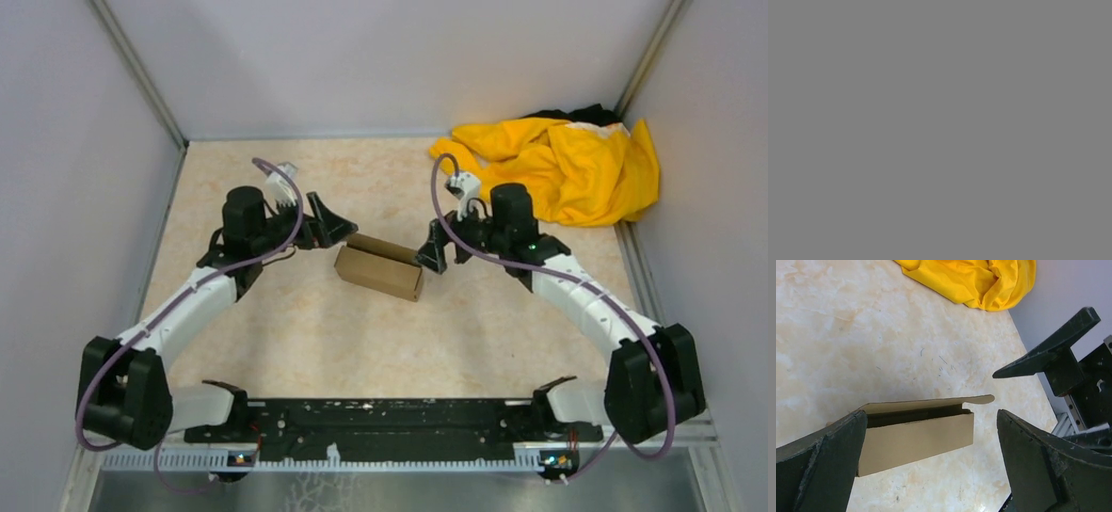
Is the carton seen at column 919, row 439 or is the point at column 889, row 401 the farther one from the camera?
point at column 889, row 401
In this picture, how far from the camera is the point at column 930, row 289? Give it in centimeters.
50.9
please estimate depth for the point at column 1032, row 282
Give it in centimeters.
72.0
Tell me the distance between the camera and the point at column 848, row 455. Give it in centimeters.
11.4
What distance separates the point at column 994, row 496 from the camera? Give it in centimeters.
47.5
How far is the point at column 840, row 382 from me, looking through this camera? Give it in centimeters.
32.2
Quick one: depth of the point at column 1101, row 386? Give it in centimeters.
25.9
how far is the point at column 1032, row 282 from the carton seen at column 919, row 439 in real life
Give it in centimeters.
66.6
